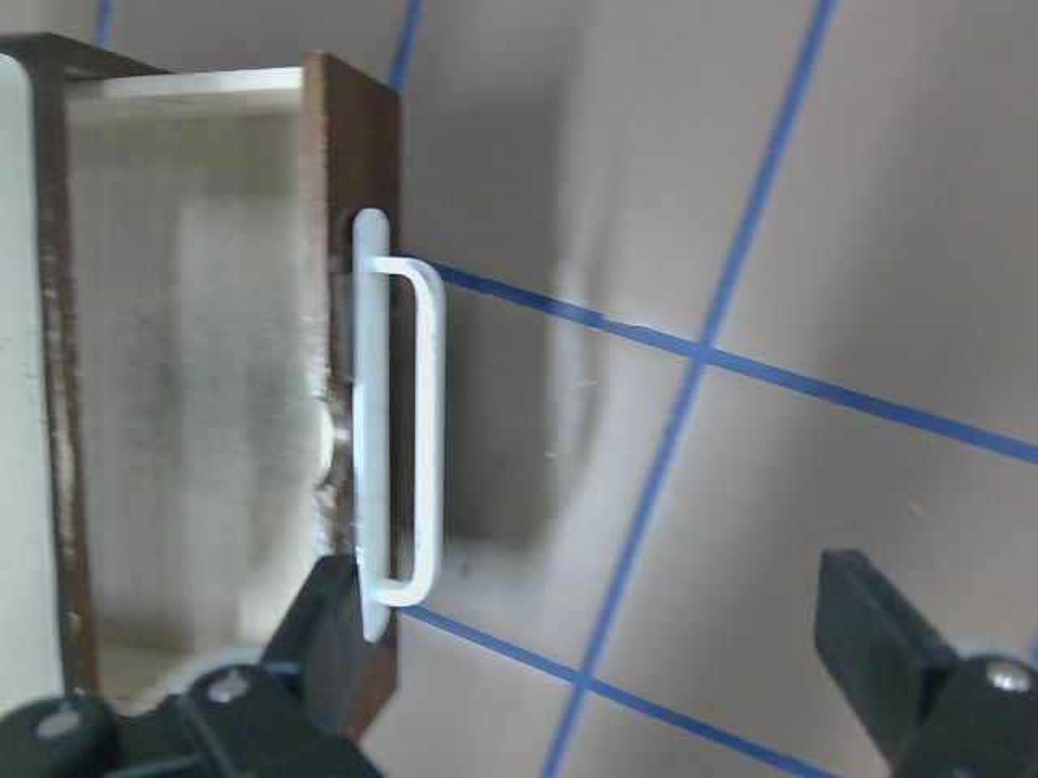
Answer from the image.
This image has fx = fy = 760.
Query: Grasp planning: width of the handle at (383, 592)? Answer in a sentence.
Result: Edge to edge, the handle at (383, 592) spans 3.9 centimetres.
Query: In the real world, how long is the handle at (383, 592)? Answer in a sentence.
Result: Judging from the image, the handle at (383, 592) is about 16.4 centimetres long.
